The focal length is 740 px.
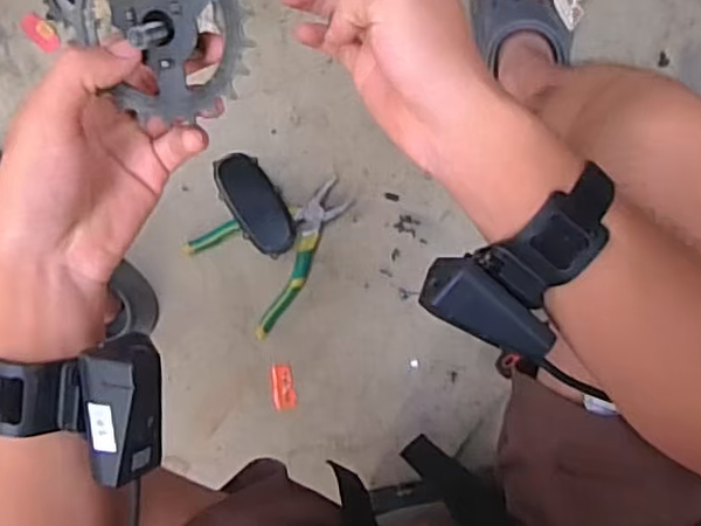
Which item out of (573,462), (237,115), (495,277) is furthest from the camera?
(237,115)

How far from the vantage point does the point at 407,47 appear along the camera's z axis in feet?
1.125

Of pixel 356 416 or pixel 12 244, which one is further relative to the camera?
pixel 356 416

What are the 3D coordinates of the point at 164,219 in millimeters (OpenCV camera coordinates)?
(-214, -50, 844)

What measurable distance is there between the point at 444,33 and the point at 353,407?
58.8cm

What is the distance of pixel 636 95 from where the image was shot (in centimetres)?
41.5

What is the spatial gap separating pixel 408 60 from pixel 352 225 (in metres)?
0.507

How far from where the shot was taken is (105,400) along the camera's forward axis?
0.337m

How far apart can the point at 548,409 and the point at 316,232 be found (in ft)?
1.400

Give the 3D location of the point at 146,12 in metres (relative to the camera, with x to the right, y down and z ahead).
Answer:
(-0.093, -0.114, 0.335)

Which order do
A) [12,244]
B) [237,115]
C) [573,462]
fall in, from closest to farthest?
[12,244] < [573,462] < [237,115]

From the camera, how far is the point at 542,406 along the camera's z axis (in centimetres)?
47.2

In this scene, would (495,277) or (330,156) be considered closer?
(495,277)

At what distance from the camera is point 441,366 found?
0.853 m

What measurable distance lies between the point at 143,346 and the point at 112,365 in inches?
0.65

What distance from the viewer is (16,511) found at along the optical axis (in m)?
0.354

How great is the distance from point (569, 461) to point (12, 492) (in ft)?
1.024

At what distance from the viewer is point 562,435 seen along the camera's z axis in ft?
1.483

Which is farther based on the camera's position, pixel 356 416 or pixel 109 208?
pixel 356 416

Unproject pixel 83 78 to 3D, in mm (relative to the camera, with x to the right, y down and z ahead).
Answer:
(-116, -80, 321)

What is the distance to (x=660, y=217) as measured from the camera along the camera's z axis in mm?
387

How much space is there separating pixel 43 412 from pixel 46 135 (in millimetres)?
129

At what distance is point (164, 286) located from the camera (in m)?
0.850
